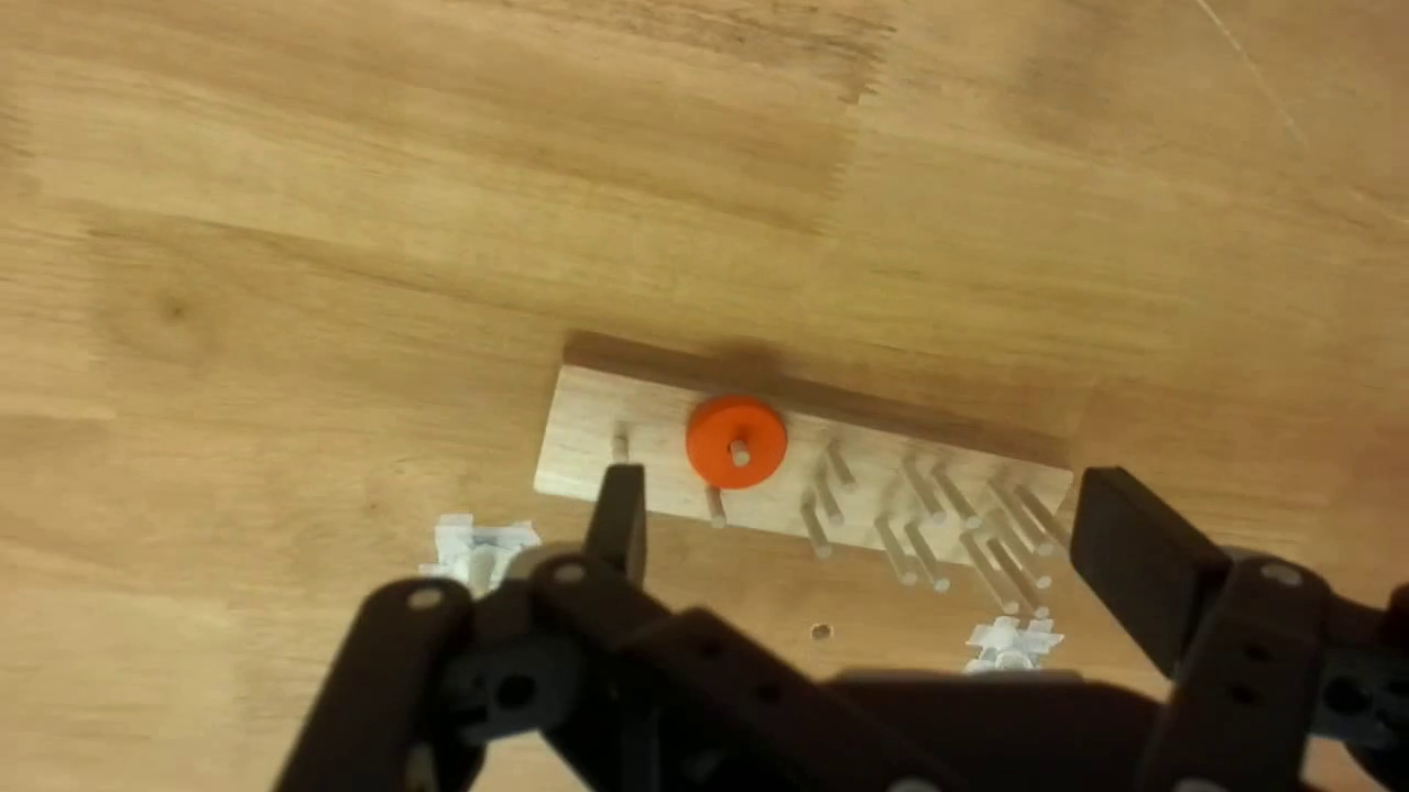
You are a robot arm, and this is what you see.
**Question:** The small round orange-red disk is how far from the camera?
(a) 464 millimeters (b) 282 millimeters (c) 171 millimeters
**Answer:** (b) 282 millimeters

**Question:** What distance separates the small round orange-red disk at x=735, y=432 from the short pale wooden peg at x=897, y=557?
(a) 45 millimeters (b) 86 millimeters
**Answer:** (b) 86 millimeters

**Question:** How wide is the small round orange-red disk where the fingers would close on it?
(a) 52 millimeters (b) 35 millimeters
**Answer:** (b) 35 millimeters

